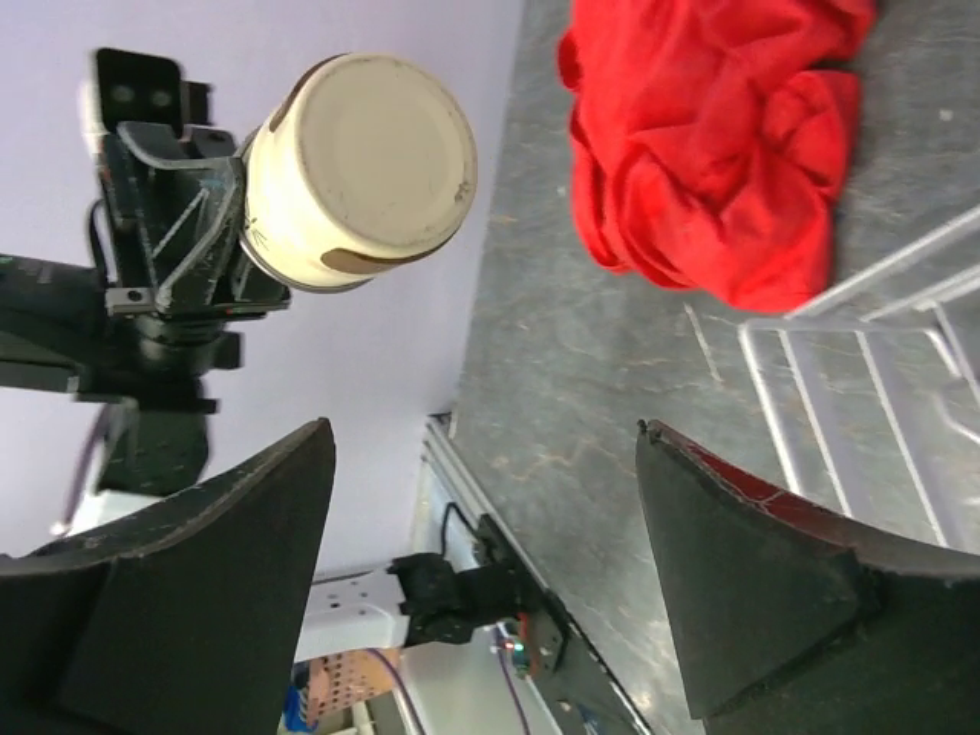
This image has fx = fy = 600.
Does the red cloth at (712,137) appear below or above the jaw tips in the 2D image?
above
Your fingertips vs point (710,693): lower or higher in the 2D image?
higher
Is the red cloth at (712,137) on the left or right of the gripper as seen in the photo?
right
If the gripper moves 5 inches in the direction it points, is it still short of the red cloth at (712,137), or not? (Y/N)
Y
